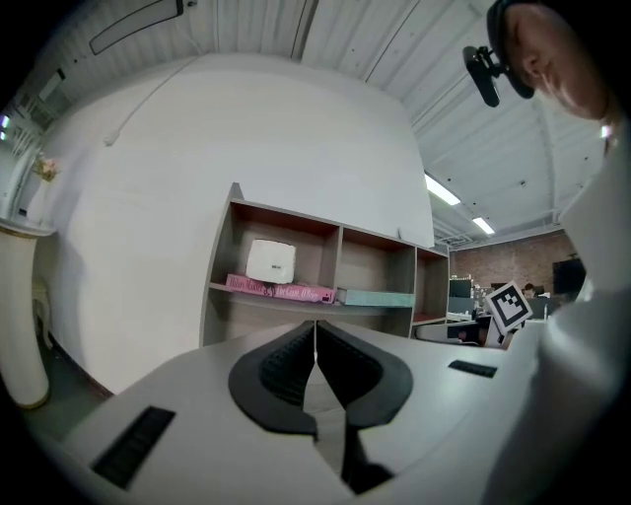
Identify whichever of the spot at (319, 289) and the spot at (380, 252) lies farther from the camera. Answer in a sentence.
The more distant is the spot at (380, 252).

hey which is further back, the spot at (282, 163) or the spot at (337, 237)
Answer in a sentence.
I'd go with the spot at (282, 163).

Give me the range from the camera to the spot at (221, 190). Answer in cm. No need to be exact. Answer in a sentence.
Its depth is about 45cm.

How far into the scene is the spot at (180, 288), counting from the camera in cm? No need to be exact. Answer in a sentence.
I'd say 37cm.

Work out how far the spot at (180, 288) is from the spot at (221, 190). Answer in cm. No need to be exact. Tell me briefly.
Roughly 36cm.

